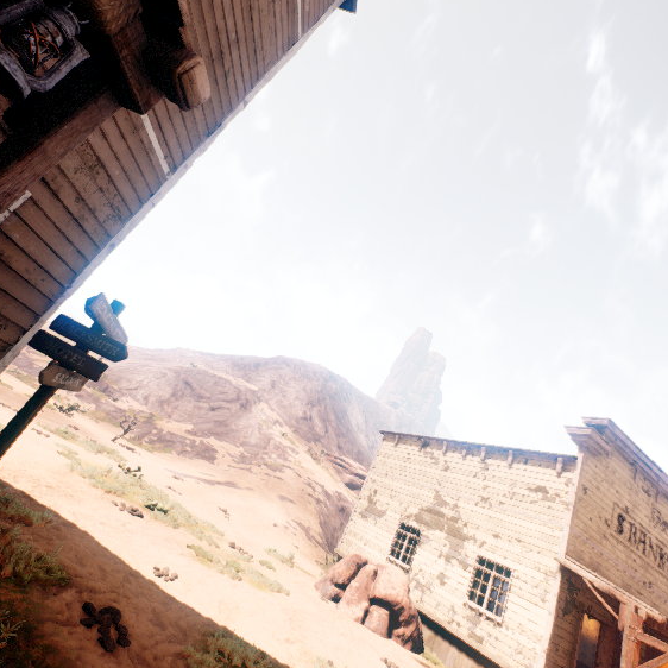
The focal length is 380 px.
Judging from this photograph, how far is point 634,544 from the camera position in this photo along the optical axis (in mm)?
13260

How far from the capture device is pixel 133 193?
498 centimetres

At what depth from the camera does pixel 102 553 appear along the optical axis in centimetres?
609

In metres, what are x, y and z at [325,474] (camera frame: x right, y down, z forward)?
(-0.91, 13.71, 37.25)

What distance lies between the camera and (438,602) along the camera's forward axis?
1325 centimetres

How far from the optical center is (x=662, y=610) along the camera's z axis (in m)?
13.6

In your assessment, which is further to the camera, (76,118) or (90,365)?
(90,365)

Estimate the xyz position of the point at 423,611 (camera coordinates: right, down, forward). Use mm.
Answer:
(3078, 9574, 13339)

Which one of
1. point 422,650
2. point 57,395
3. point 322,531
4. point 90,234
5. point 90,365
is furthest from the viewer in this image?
point 57,395

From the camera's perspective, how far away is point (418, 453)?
1805 cm

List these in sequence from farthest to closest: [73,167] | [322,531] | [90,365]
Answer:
[322,531]
[90,365]
[73,167]

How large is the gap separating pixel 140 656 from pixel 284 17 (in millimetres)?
9188

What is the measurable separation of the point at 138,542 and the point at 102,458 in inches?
339

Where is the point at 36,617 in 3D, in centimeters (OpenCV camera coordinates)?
(-292, 278, 374)

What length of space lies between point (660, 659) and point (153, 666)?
9.36m

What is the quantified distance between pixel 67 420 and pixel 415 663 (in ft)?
65.2

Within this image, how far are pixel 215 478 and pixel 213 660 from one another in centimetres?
2221

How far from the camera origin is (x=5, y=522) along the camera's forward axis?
5.23 metres

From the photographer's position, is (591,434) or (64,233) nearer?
(64,233)

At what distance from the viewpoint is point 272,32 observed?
6.22 metres

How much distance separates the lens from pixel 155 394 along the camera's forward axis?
135 feet

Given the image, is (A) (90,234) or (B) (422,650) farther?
(B) (422,650)

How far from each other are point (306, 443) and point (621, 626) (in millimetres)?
39041
